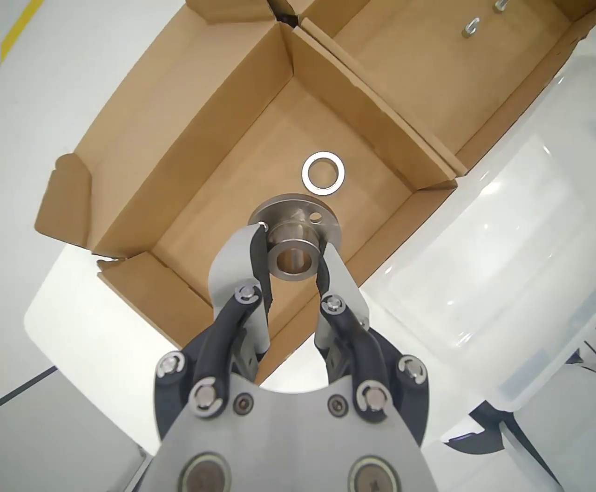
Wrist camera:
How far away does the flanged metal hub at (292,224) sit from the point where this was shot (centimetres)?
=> 12.3 centimetres
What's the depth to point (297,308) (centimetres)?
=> 29.1 centimetres
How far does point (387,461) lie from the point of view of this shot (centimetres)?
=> 4.9 centimetres
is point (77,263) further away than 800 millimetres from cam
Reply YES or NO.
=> NO
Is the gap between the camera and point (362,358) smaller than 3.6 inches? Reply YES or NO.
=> YES
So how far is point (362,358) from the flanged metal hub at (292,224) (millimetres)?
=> 75 millimetres
